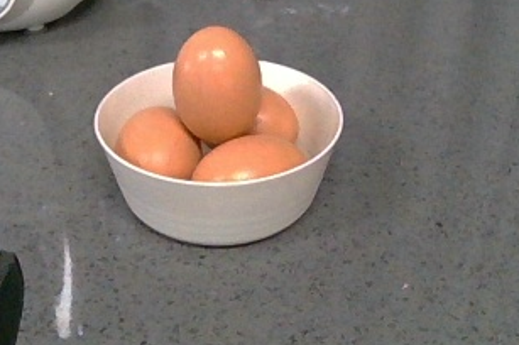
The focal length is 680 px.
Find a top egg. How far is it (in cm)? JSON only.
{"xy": [217, 68], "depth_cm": 30.2}
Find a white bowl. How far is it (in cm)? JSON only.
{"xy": [217, 213], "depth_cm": 28.9}
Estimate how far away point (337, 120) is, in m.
0.320
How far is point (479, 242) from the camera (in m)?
0.311
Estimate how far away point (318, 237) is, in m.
0.315
